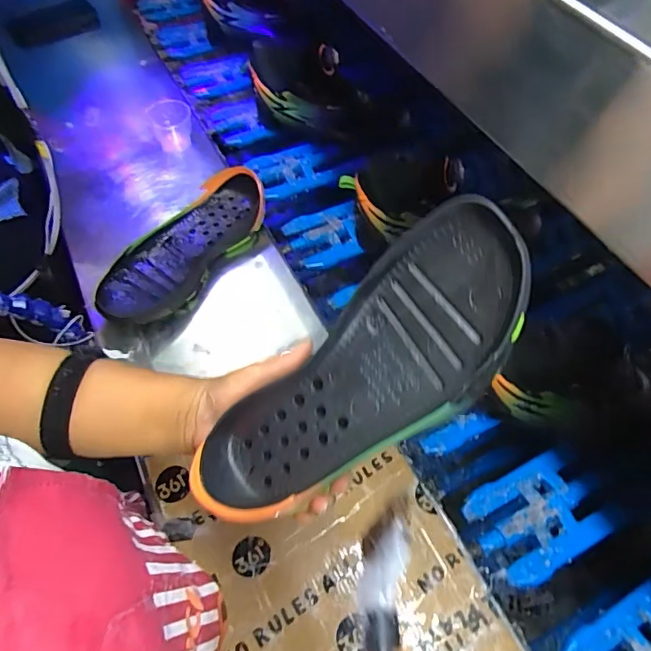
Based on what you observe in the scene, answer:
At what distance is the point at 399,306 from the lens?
0.33 meters

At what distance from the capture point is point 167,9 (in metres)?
1.02

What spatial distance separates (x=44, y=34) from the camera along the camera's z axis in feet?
3.02

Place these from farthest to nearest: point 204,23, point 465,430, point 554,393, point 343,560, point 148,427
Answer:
point 204,23 → point 465,430 → point 554,393 → point 343,560 → point 148,427

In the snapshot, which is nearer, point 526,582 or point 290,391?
point 290,391

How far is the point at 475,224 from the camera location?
0.29 m

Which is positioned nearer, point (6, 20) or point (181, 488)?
point (181, 488)

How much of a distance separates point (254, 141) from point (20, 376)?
562mm

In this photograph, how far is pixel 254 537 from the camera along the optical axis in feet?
1.49

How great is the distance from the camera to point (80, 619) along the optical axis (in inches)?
8.75

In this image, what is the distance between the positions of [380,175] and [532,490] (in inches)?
15.29

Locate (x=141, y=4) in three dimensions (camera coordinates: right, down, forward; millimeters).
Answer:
(-367, -642, 1007)

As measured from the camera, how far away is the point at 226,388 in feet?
1.18

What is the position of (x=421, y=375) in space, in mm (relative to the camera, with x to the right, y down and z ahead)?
(60, 31, 313)

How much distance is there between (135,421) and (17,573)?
165 mm

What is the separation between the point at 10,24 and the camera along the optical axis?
2.932 feet

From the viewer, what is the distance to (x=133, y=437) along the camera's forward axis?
0.37 m

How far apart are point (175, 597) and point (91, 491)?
8.1cm

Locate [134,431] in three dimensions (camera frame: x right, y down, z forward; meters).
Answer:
(-0.141, 0.078, 0.372)

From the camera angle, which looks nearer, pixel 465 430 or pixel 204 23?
pixel 465 430

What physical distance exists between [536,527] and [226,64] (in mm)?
881

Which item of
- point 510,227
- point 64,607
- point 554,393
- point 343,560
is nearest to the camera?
point 64,607

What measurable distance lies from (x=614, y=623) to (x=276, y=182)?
66.1 cm
